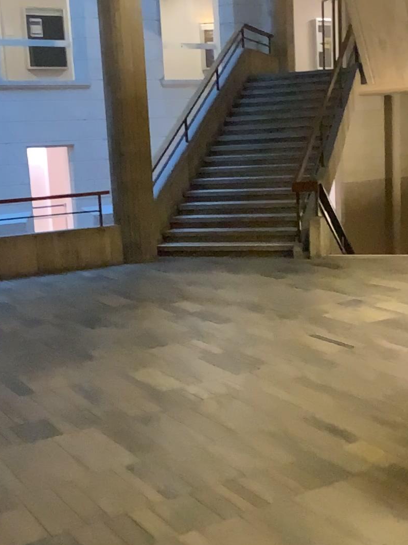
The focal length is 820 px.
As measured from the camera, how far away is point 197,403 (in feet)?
15.6

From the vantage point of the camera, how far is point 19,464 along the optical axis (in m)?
3.98

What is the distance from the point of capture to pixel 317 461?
3.86 m

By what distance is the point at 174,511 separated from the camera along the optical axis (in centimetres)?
343

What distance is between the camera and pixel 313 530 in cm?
320
